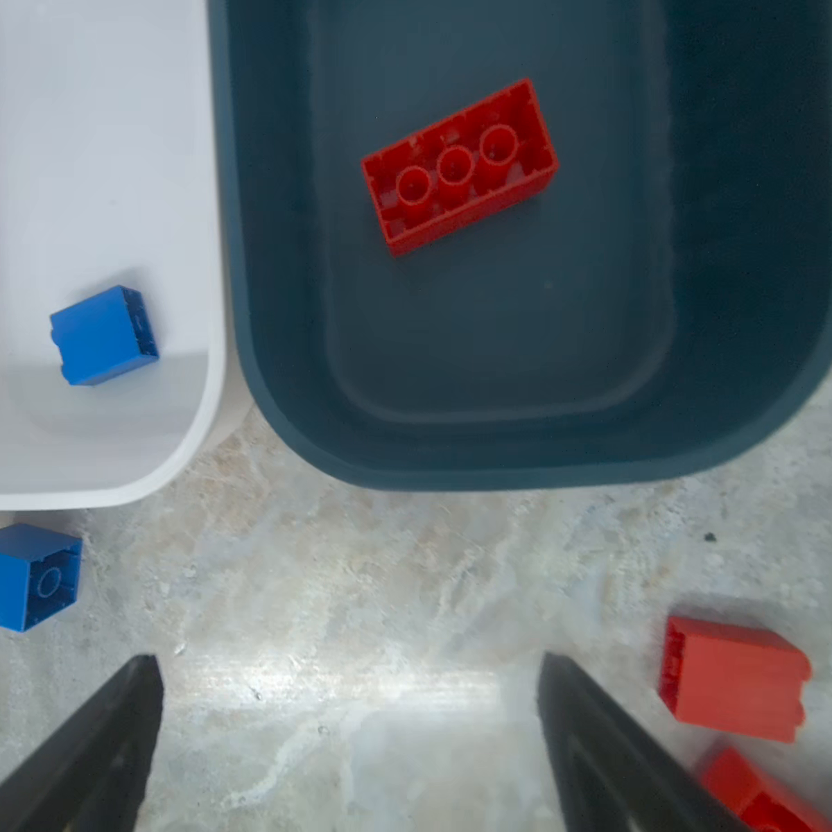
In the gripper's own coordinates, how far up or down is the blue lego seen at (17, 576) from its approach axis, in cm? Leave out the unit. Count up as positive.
-6.5
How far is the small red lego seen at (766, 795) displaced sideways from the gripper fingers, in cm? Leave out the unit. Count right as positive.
14.8
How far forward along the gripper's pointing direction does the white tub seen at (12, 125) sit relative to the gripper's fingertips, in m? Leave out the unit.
0.206
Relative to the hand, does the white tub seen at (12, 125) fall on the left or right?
left
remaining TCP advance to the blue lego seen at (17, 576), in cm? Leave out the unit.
9.5
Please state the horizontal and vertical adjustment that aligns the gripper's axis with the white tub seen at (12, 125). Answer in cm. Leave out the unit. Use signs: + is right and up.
[-16.2, 10.4]
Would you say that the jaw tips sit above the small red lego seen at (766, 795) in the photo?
yes
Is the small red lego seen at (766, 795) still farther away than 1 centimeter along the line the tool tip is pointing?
yes
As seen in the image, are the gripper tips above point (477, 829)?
yes
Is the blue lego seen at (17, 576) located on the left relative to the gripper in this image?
yes
